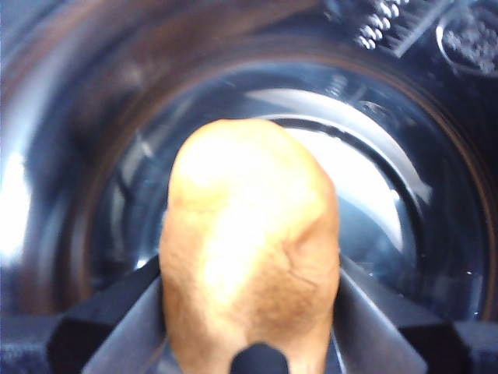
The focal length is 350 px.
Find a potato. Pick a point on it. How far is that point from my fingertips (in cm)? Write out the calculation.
Where the fingertips would meet: at (254, 253), depth ≈ 13.4 cm
Potato: at (249, 258), depth ≈ 8.2 cm
Ahead = object depth - fingertip depth = 8.2 - 13.4 = -5.2 cm
Right of the fingertips ≈ -0.1 cm
Down from the fingertips ≈ -0.9 cm
Total distance = √(ahead² + right² + down²) = √((-5.2)² + (-0.1)² + (-0.9)²) = 5.3 cm
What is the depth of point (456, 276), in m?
0.179
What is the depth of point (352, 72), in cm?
17.1
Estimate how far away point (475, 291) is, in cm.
17.3
